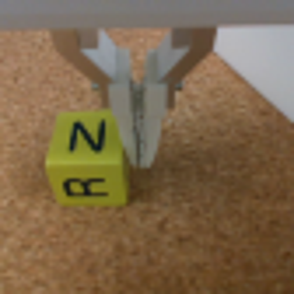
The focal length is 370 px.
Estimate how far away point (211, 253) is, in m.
0.17
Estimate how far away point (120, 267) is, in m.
0.17
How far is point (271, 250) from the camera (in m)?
0.17
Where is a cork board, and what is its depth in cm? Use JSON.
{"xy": [215, 211], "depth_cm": 18.3}
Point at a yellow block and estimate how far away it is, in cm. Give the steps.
Location: (85, 166)
Edge pixels: (47, 157), (124, 157)
Span in the image = 124 - 47 = 77 px
Actual span ≈ 3.9 cm
Distance from the camera = focal length × actual span / span in the image = 370 × 3.9 / 77 = 18.7 cm
